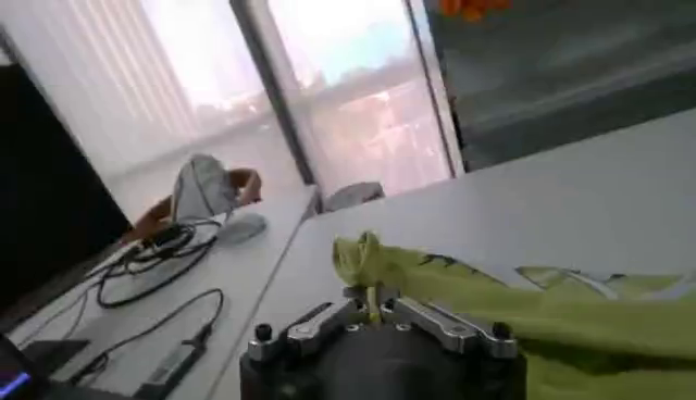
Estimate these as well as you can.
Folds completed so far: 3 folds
1. Give me the depth of the surface at [256, 80]. (Unit: metres)
1.70
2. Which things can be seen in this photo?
There is a yellow-green cloth, a black gripper, dark cables, white tables, a dark screen-like panel and large windows.
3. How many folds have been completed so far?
So far, 3 folds have been completed.
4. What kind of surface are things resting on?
White tabletops beside a window
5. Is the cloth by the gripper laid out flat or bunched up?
The cloth is bunched up and wrinkled.
